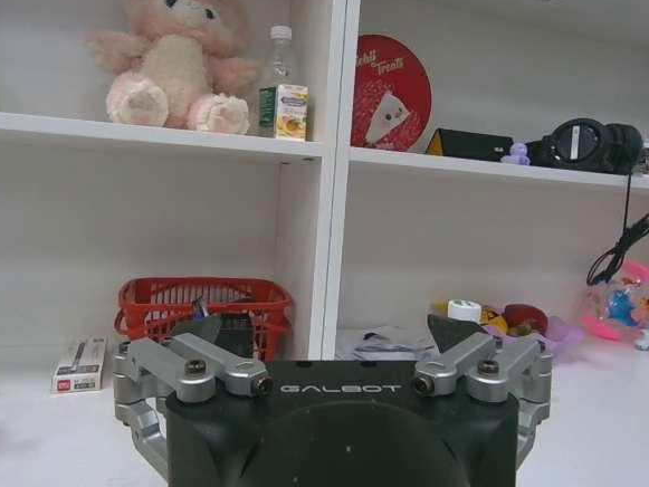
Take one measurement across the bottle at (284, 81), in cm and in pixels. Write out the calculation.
True span ≈ 6.1 cm
Edge pixels: (259, 81), (299, 81)
Span in the image = 299 - 259 = 40 px
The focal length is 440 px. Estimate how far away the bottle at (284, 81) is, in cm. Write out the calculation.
Distance from the camera = focal length * true span / span in the image = 440 * 6.1 / 40 = 67.1 cm
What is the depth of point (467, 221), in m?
0.92
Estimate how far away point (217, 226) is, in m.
0.77
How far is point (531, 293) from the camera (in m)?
0.99
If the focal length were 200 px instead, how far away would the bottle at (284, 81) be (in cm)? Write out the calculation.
Distance from the camera = focal length * true span / span in the image = 200 * 6.1 / 40 = 30.5 cm
